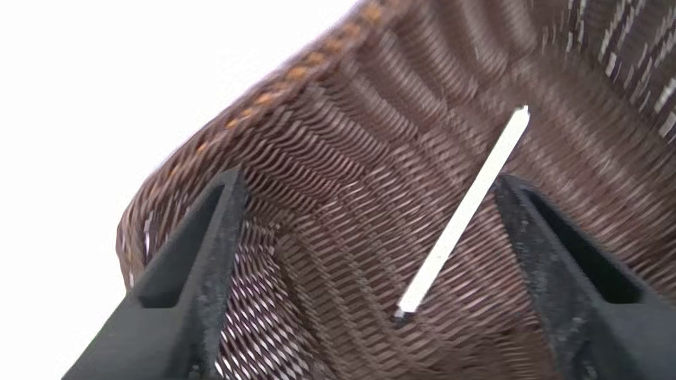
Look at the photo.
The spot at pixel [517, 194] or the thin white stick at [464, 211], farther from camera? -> The thin white stick at [464, 211]
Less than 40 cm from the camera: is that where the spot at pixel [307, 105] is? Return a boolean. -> True
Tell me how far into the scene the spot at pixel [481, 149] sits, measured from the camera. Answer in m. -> ~0.247 m
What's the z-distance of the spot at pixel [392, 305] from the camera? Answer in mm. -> ~249 mm
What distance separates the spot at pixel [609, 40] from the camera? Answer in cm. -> ~21.0 cm
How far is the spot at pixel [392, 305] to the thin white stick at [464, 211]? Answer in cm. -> ~7.2 cm
